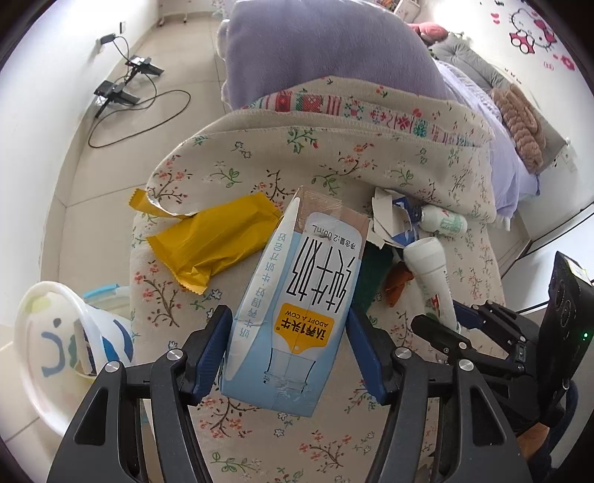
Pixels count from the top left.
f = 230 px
For the yellow wrapper at (208, 242) versus the light-blue milk carton at (293, 304), the deeper object is the yellow wrapper.
From the camera's viewpoint, the farther of pixel (397, 318) and pixel (326, 66) is pixel (397, 318).
Pixel (449, 257) appears at a camera distance of 11.5 inches.
From the lens, the floral blanket at (371, 163) is about 8.7 inches away.
